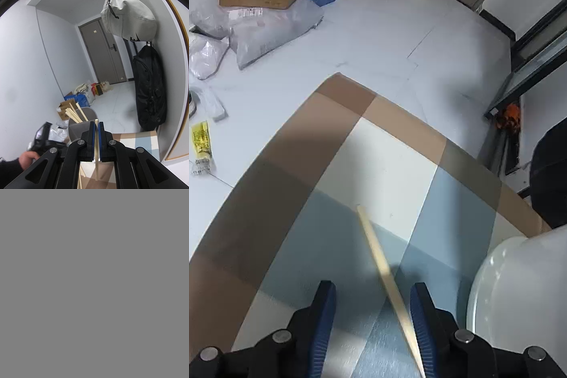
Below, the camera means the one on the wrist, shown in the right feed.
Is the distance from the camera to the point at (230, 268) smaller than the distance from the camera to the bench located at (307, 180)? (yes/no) yes
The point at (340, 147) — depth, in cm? The camera is 12.6 centimeters from the point at (340, 147).
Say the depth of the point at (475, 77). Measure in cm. Estimated at 101.8 centimeters.
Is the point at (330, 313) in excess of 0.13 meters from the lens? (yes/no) no
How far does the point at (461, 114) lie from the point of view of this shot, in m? It's roughly 0.851 meters from the lens.
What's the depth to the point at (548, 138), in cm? It's about 46.3 centimeters away.
